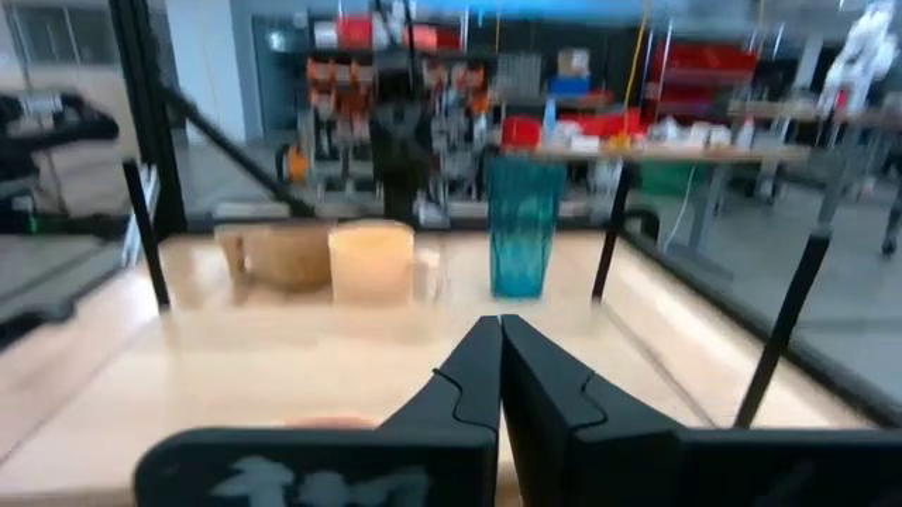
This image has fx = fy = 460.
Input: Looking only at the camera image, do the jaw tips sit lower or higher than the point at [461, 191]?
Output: lower
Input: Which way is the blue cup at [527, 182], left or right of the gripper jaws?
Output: right
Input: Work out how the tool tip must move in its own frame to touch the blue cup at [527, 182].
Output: right 6.7 cm, down 4.2 cm, forward 38.4 cm
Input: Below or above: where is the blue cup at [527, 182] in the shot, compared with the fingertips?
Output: above
